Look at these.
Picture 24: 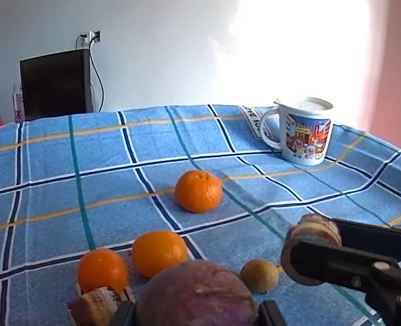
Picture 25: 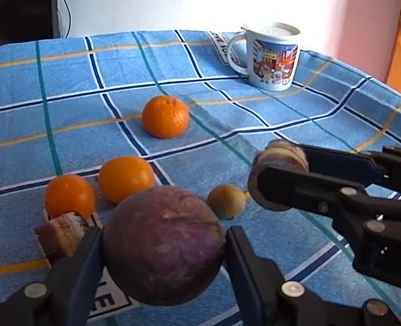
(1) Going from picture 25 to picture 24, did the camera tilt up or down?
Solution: Up.
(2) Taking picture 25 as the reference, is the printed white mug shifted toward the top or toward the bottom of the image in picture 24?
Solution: Toward the bottom.
